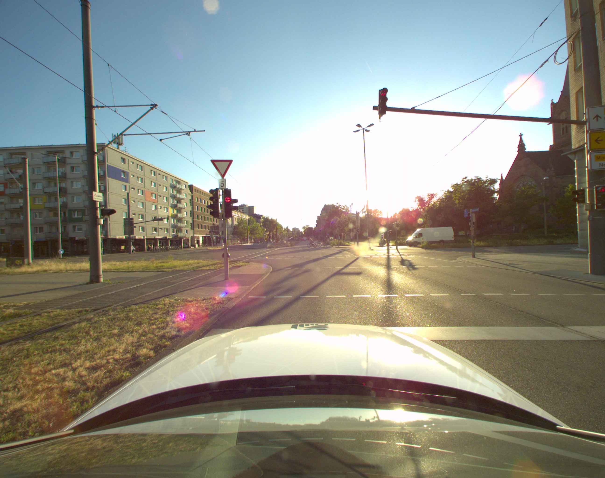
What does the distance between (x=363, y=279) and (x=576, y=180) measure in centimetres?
8794

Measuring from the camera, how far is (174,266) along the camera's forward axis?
13.2 meters

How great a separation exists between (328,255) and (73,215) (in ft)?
172

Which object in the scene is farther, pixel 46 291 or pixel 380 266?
pixel 380 266

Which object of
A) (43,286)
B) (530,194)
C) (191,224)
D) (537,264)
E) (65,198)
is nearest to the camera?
(43,286)

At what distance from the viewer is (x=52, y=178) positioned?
42.6m

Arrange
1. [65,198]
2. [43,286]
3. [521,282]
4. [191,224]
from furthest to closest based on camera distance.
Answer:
[191,224] → [65,198] → [43,286] → [521,282]

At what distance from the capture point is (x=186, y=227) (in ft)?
231

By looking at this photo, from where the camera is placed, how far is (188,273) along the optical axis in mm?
11488

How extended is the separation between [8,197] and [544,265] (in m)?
76.1

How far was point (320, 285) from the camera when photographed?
7.51 metres

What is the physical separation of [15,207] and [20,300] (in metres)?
59.2

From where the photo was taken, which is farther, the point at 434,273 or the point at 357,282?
the point at 434,273

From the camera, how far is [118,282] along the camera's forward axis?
8.98 m

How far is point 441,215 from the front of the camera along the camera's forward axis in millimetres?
69875

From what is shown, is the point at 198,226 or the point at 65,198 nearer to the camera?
the point at 65,198

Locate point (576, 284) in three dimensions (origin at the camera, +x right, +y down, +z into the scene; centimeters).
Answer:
(842, 143, 706)

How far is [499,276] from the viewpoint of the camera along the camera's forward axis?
8632mm

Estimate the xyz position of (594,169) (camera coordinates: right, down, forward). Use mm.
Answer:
(10273, -2407, 8084)

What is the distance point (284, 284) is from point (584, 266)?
498 inches

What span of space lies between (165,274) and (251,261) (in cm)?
616

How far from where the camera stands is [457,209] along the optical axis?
179ft

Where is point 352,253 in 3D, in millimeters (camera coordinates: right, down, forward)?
(4293, 1499, 21412)
